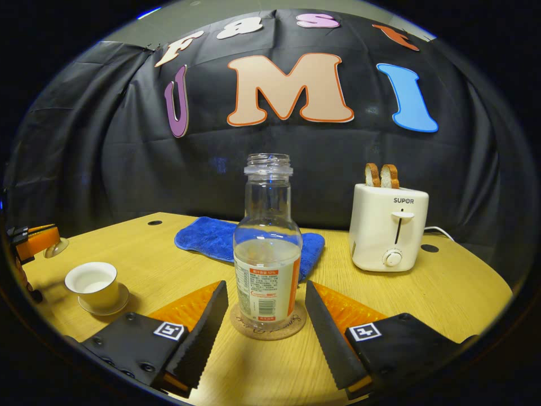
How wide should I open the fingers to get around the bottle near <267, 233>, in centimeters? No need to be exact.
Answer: That'd be about 6 cm.
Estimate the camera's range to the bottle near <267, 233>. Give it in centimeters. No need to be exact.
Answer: I'd estimate 13 cm.
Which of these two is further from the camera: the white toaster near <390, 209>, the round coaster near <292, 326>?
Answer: The white toaster is the more distant one.
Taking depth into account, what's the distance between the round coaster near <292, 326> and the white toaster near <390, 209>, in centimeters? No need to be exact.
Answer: Just about 24 cm.
